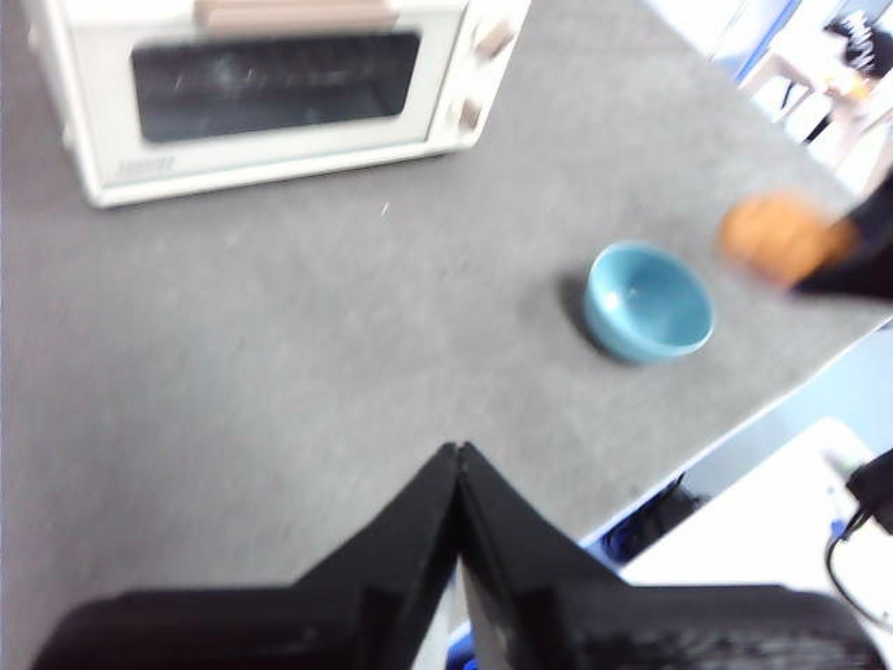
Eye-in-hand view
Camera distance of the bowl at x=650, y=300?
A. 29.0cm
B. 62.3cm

B

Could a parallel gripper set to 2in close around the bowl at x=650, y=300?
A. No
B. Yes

A

